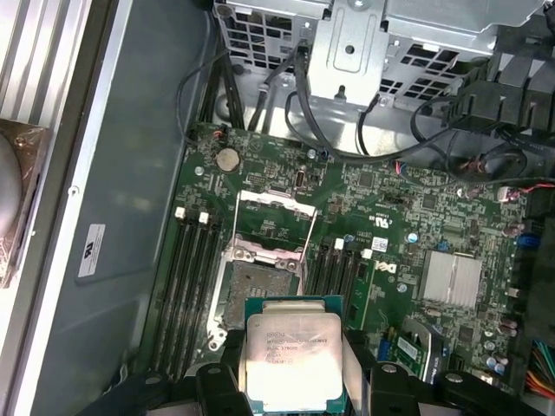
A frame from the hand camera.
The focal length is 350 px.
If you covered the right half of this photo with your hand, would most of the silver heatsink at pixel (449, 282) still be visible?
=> no
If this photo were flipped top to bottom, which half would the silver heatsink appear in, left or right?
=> right
